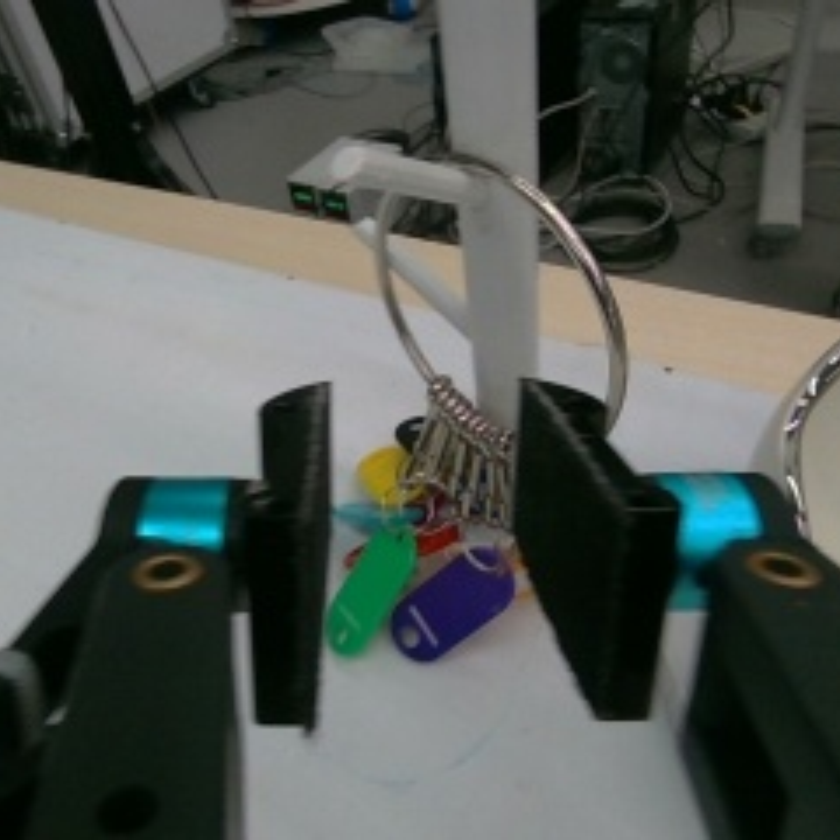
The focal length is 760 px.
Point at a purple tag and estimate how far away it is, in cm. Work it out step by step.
Pixel: (467, 593)
Edges: (397, 646), (506, 564)
Size in pixels = sqrt((506 - 397)**2 + (646 - 564)**2) = 136 px
True size ~ 4.4 cm
Distance from the camera = focal length * true size / size in pixels = 760 * 4.4 / 136 = 24.6 cm
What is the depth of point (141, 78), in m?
2.064
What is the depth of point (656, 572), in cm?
7.1
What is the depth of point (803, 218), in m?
1.494
